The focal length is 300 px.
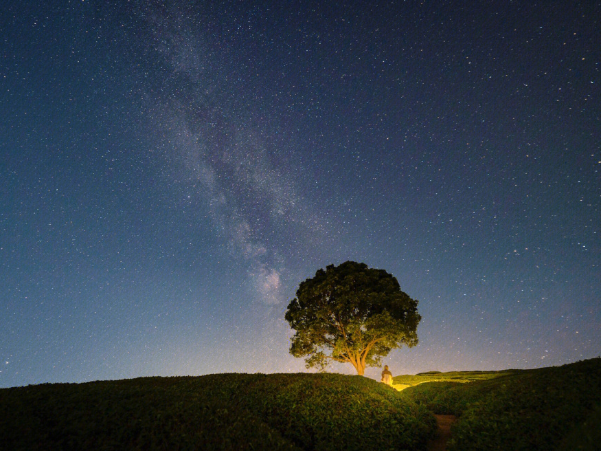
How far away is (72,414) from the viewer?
27.0 ft

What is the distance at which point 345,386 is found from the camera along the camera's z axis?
52.6 ft

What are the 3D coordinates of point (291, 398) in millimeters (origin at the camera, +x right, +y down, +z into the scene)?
(-465, 8061, 13689)

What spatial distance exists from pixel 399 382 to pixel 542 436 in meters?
27.5

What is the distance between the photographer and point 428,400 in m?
21.1

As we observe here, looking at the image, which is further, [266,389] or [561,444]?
[266,389]

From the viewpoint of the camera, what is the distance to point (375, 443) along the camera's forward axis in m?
11.9

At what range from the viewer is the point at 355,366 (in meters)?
28.0

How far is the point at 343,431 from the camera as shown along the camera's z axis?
39.8ft

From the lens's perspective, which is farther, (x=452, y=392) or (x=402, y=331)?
(x=402, y=331)

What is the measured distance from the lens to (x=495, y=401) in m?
12.6

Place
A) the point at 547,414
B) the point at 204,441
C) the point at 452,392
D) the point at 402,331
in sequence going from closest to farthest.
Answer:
the point at 204,441
the point at 547,414
the point at 452,392
the point at 402,331

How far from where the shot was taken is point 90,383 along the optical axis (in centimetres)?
1201

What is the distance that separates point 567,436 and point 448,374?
3796 cm

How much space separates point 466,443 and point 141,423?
11045 millimetres

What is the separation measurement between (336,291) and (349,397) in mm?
13360

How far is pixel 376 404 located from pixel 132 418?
10.8 meters

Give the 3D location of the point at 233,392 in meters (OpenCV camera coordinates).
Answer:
(-3.12, 7.87, 13.60)

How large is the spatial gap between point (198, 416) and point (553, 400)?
11980 millimetres

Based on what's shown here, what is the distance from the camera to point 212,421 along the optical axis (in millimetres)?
9796

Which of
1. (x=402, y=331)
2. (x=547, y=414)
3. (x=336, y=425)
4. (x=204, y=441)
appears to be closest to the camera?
(x=204, y=441)

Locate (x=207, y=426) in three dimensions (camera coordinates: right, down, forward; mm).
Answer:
(-3015, 6593, 9393)

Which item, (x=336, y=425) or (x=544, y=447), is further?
(x=336, y=425)
